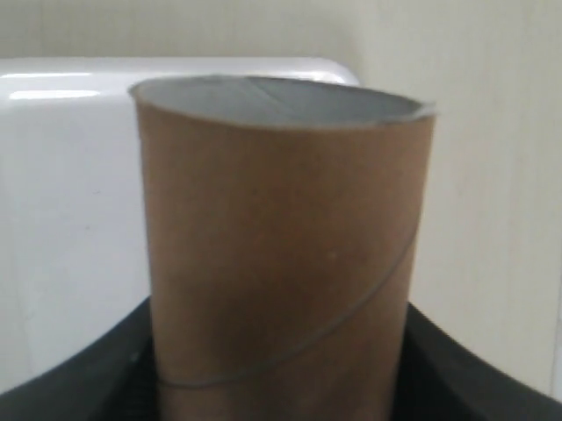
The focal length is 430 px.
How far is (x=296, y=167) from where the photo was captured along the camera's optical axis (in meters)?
0.060

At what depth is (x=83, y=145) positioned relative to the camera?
18.2 cm

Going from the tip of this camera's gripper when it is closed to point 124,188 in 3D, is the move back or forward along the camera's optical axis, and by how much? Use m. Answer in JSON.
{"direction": "forward", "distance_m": 0.070}

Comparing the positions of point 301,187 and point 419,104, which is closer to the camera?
point 301,187

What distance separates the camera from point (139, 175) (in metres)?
0.192

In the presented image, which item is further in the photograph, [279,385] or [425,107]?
[425,107]

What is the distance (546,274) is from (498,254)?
52 mm

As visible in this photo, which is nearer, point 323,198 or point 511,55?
point 323,198

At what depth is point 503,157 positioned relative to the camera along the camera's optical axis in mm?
276

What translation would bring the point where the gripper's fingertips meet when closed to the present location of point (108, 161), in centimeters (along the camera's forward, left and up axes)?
(6.6, 7.3, 4.5)

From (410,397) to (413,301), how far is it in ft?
0.627

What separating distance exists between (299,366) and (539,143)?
28.1 centimetres

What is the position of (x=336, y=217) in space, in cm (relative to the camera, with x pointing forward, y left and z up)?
(6.5, -0.9, -0.4)

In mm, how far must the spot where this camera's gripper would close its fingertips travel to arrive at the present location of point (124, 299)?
105

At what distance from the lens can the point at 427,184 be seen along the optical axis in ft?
0.835

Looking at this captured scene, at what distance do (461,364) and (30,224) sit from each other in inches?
6.65

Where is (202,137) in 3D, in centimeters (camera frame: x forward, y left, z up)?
(6.1, 1.1, 0.8)

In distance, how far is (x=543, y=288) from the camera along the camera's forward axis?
30.8cm

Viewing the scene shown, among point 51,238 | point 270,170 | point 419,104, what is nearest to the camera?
point 270,170

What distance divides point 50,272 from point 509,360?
0.296 meters

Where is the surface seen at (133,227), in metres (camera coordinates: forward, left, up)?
(0.194, 0.065, -0.016)

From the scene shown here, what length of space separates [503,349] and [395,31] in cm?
22.6

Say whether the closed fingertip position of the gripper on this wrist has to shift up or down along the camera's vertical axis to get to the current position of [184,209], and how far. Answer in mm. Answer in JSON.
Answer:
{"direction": "up", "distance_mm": 29}

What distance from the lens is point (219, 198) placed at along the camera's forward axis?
2.45 inches

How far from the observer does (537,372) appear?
0.318 metres

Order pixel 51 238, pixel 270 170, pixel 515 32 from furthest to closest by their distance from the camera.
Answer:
pixel 515 32 > pixel 51 238 > pixel 270 170

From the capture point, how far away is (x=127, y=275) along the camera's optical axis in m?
0.196
